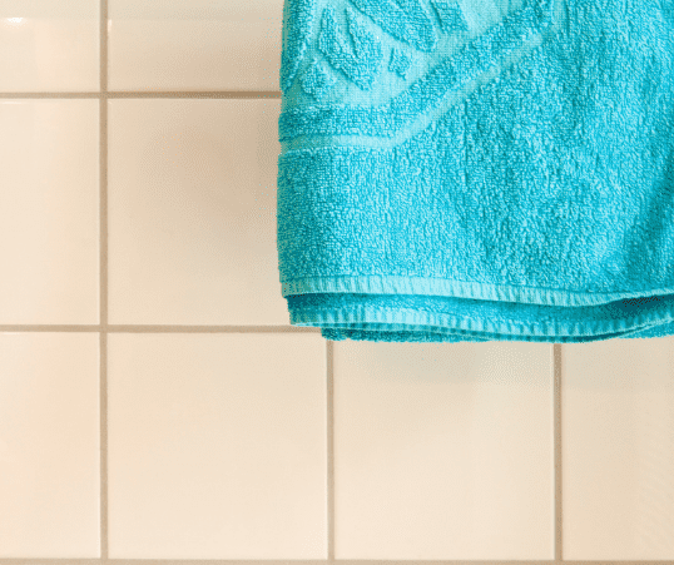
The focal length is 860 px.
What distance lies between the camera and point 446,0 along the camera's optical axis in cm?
60

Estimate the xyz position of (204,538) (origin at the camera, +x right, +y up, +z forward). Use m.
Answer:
(-0.12, -0.22, 0.76)

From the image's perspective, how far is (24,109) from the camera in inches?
29.1

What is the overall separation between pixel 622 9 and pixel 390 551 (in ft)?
1.58

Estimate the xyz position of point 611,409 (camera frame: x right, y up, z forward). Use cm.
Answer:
(24, -11, 78)

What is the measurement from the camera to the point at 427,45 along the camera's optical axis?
0.61m

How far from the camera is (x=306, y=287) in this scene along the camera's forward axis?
59 cm

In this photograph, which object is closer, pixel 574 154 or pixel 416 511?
pixel 574 154

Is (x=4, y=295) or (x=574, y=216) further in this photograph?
(x=4, y=295)

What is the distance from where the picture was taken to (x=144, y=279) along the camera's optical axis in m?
0.75

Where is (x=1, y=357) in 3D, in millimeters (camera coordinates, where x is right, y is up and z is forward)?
(-294, -66, 747)

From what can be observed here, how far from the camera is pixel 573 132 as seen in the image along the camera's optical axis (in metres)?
0.63

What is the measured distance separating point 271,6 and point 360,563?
494mm

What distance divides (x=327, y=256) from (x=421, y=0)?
7.6 inches

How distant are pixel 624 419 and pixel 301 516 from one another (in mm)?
296

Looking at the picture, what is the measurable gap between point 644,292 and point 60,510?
0.52 m

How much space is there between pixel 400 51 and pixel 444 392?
313 millimetres

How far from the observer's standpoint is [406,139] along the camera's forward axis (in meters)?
0.61

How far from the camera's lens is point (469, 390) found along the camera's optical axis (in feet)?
2.53

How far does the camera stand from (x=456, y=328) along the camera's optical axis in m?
0.63

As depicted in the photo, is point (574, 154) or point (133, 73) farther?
point (133, 73)
